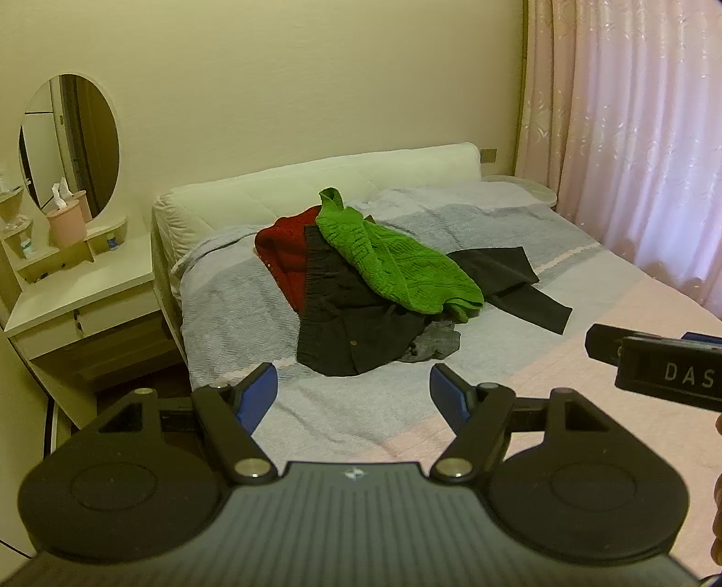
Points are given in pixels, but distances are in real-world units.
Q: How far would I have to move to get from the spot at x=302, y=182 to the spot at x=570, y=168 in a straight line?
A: Best guess: 59.4 inches.
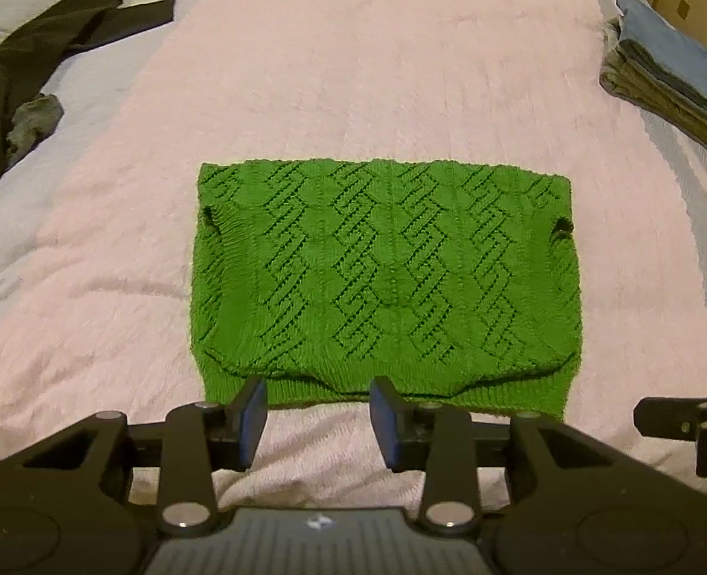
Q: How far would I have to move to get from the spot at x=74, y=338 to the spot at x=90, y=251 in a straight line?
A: Best guess: 4.4 inches.
